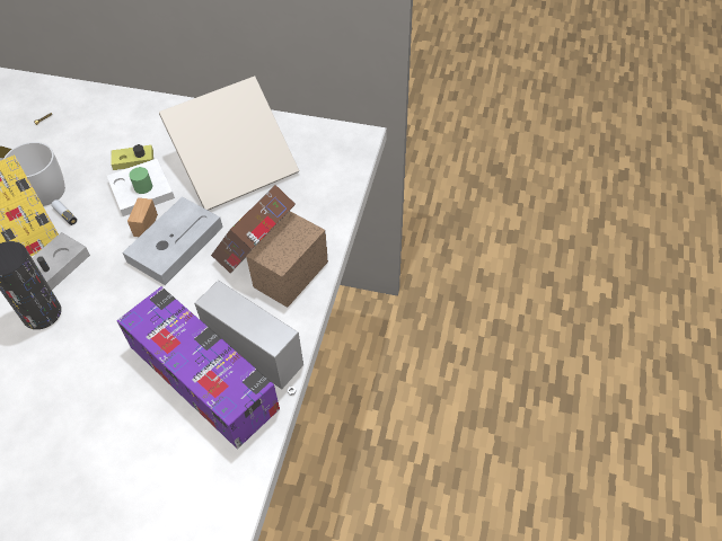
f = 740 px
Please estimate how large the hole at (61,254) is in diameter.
0.9 inches
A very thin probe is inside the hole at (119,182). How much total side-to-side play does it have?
0.7 inches
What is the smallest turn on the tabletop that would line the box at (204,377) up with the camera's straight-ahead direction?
46 deg
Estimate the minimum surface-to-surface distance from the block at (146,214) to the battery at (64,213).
3.6 inches
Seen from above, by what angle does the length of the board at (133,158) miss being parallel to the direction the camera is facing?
81 deg
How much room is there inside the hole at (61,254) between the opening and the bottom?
0.2 inches
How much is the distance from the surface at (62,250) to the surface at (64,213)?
2.9 inches
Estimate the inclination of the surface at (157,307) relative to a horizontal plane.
0 deg
